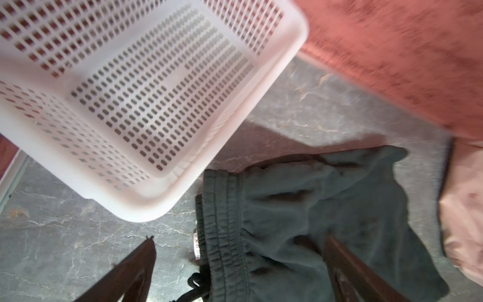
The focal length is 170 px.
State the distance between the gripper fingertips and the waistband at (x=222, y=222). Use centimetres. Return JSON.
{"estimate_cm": 12.8}
